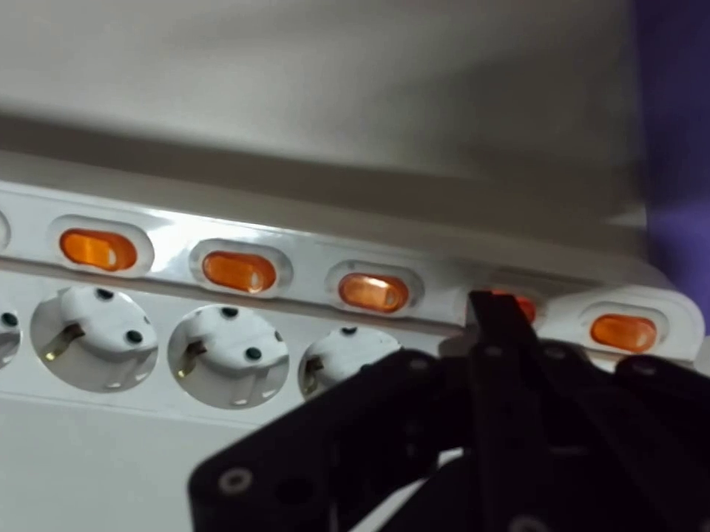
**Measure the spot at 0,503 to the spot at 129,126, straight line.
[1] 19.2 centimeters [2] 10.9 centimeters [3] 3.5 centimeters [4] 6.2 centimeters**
[1] 19.2 centimeters

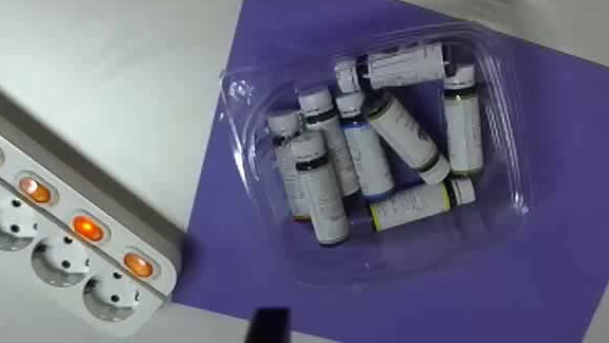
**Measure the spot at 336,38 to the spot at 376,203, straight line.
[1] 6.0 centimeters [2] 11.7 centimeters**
[2] 11.7 centimeters

